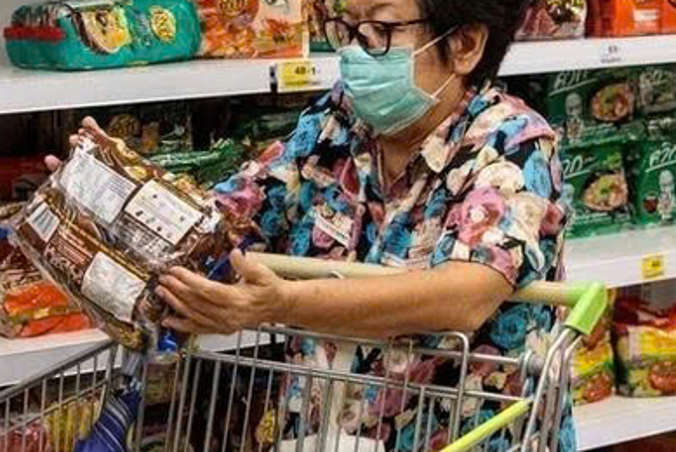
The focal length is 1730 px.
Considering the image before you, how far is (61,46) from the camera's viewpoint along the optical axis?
8.83ft

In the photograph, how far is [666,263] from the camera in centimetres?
337

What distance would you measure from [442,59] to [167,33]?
0.78m

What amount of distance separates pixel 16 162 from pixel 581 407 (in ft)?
4.10

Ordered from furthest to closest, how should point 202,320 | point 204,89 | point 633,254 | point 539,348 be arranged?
point 633,254
point 204,89
point 539,348
point 202,320

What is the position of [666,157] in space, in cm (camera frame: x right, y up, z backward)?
(69, 15, -366)

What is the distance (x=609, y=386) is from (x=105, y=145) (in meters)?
1.85

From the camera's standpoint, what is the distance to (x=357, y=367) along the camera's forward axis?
2.18 meters

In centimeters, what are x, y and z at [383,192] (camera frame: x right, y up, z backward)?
(6, 4, -222)

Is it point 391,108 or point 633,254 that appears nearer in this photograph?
point 391,108

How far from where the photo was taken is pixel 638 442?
3.74 m

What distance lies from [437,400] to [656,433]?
1438mm

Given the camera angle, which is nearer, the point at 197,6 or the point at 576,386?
the point at 197,6

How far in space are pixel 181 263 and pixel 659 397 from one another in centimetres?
184

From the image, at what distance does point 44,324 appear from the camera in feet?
8.86

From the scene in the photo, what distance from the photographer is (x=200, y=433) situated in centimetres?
286

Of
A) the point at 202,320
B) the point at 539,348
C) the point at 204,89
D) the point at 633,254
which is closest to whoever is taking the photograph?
the point at 202,320

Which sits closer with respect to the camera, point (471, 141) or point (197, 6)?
point (471, 141)

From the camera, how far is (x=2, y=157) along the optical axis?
2.97 m

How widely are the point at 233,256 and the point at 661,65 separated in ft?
6.79

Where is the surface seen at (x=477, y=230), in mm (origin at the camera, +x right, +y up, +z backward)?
(160, -5, -2003)

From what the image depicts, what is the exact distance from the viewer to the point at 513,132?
2098 millimetres

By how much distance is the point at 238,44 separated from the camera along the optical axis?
9.49ft
